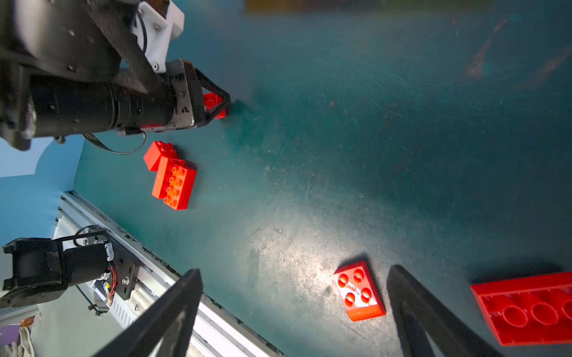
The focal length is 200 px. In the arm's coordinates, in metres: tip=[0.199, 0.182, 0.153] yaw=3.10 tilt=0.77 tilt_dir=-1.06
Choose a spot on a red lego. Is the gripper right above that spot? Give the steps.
Red lego: pixel (354, 281)
Spot straight below the gripper: (342, 236)
Error right in the picture ~ 0.013 m
Error up in the picture ~ -0.034 m
Picture right, in the arm's axes = (cos(yaw), sin(yaw)) = (cos(3.10), sin(3.10)) = (-0.999, 0.042)
Picture up, in the arm's axes = (-sin(yaw), cos(yaw)) = (-0.042, -0.999)
Move = error right * picture right + error up * picture up = 0.013 * (-0.999, 0.042) + (-0.034) * (-0.042, -0.999) = (-0.012, 0.035) m
New position = tip + move = (0.199, 0.182) + (-0.012, 0.035) = (0.187, 0.217) m
Length of the move = sqrt((-0.012)**2 + 0.035**2) = 0.037 m
Lined up (within 0.02 m)? 0.037 >= 0.02, so no
